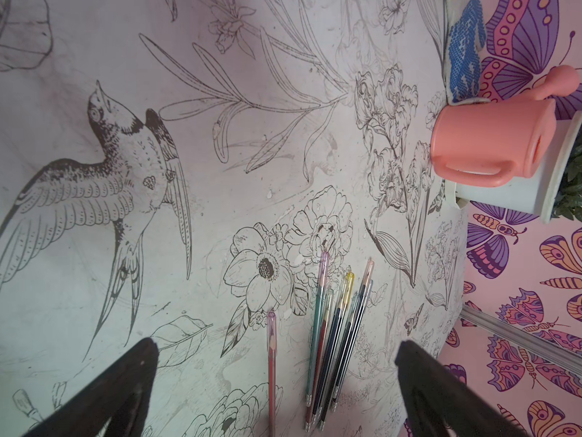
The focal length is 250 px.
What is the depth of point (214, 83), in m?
0.162
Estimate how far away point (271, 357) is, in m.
0.262
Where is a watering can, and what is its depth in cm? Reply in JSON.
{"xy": [491, 140], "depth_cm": 33.1}
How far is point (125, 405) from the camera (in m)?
0.079
